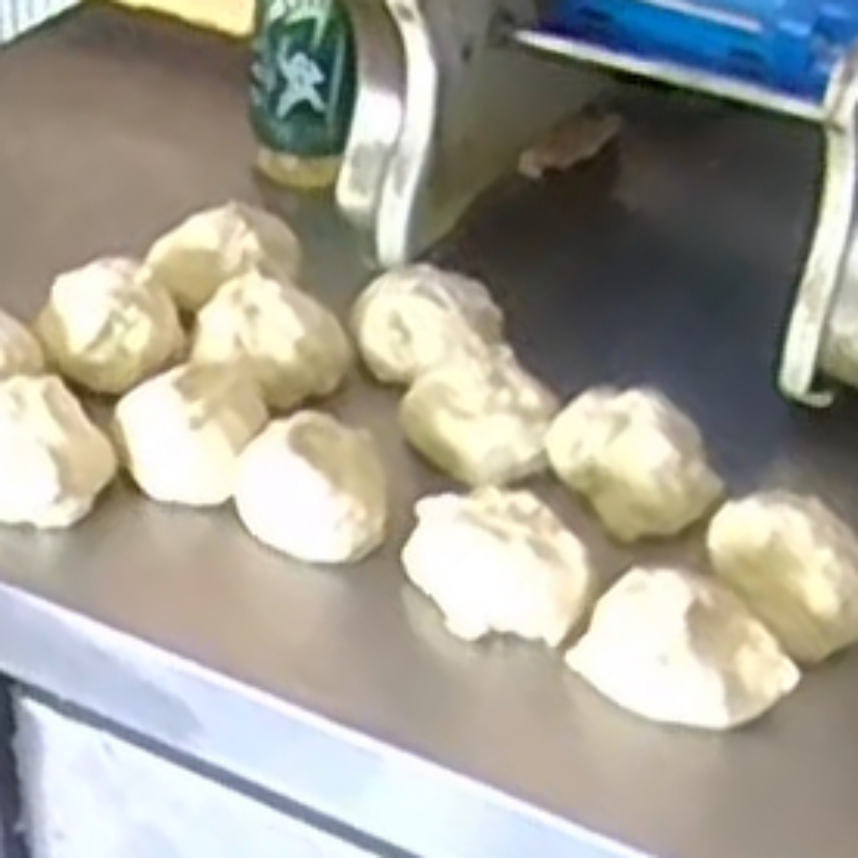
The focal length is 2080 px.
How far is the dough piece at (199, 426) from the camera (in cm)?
90.4
